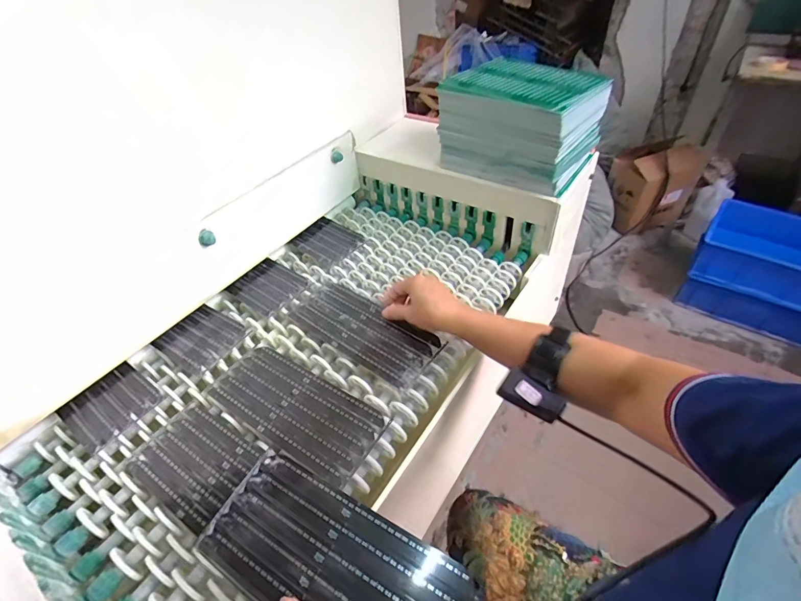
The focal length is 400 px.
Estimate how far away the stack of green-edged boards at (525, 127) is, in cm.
65.6
